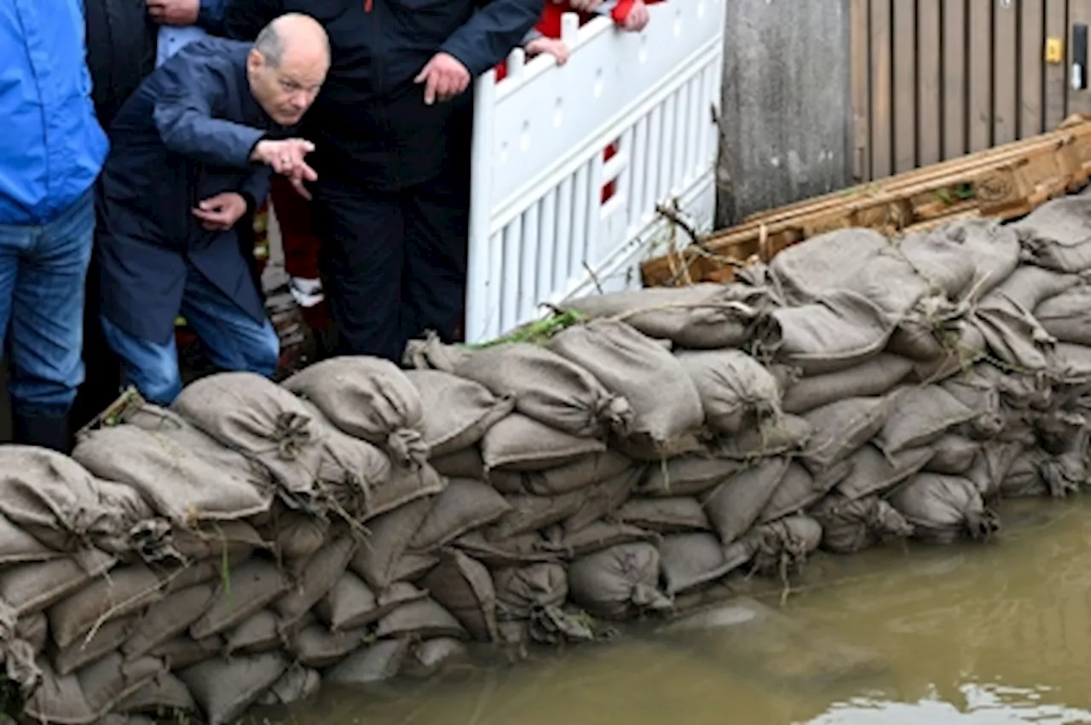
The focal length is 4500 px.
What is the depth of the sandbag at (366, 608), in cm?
1136.9
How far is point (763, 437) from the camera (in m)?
12.53
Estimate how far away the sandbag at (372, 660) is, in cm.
1155.2
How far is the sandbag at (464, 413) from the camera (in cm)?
1149.1
